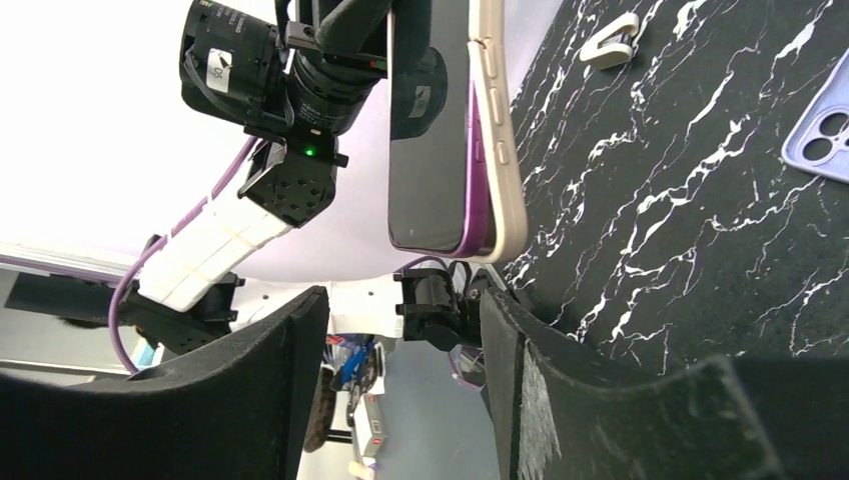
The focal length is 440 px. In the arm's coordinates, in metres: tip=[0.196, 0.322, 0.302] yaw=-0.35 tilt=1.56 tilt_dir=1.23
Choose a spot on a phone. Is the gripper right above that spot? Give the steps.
Phone: at (458, 215)
Spot straight below the gripper: (842, 408)
Offset right in the image ~ 0.032 m (as if seen from straight overhead; perspective puts the point's pixel left of the landing spot)
Offset up in the image ~ 0.013 m
Image right, in the arm's axes = (cos(yaw), sin(yaw)) = (cos(-0.35), sin(-0.35)) = (0.939, -0.343)
Image up, in the arm's axes = (-sin(yaw), cos(yaw)) = (0.343, 0.939)
Move = offset right * image right + offset up * image up = 0.032 * (0.939, -0.343) + 0.013 * (0.343, 0.939) = (0.035, 0.001) m
Target = tip + move = (0.196, 0.322) + (0.035, 0.001) = (0.231, 0.323) m
Distance to move = sqrt(0.035**2 + 0.001**2) = 0.035 m
Lined up (within 0.02 m)? 0.035 >= 0.02, so no
